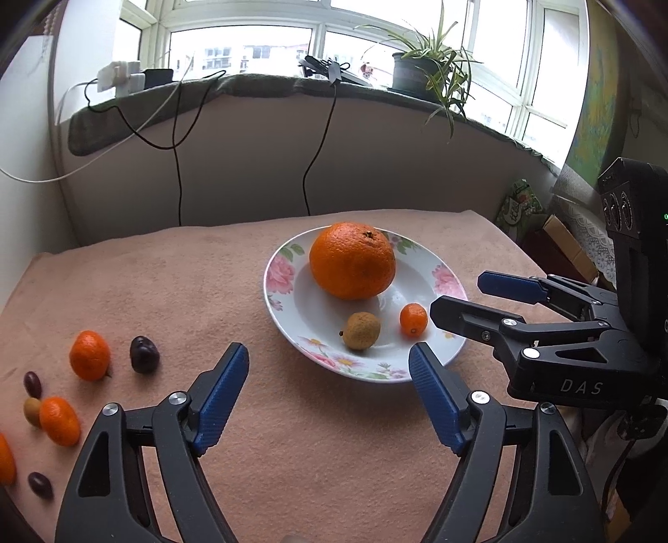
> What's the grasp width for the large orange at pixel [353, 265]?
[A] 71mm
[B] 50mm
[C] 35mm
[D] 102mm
[A] 71mm
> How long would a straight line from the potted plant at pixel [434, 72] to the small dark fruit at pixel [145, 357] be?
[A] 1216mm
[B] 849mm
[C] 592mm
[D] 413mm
[C] 592mm
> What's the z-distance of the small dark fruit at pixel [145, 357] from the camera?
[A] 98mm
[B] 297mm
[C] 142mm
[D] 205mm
[C] 142mm
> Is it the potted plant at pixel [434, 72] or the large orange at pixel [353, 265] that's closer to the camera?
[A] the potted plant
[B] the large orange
[B] the large orange
